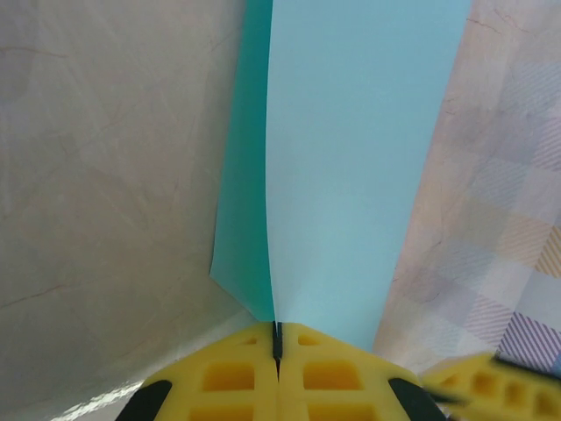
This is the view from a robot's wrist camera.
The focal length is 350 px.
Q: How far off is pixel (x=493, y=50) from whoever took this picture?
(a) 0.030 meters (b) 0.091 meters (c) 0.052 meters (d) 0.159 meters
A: d
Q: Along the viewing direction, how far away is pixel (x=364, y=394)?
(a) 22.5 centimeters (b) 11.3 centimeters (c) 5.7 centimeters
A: c
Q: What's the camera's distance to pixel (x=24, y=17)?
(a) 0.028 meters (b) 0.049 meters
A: b
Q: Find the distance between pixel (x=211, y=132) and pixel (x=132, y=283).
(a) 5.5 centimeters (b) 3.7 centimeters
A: b
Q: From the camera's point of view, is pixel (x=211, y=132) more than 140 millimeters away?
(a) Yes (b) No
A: b
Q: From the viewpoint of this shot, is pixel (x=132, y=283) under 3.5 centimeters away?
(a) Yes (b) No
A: b
